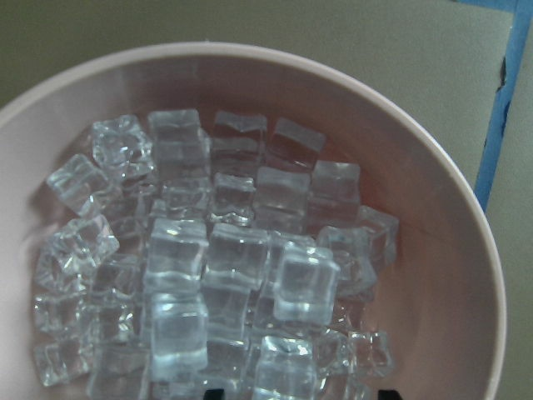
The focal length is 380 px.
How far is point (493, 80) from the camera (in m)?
0.215
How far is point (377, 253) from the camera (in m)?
0.178
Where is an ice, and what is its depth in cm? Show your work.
Position in the image: (80, 185)
Endpoints: (66, 205), (101, 170)
Apparent size = √((101 − 66)² + (205 − 170)²) = 49 px
Real size ≈ 2.1 cm
Depth = focal length × real size / apparent size = 380 × 2.1 / 49 = 16.3 cm
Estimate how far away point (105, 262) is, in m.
0.167
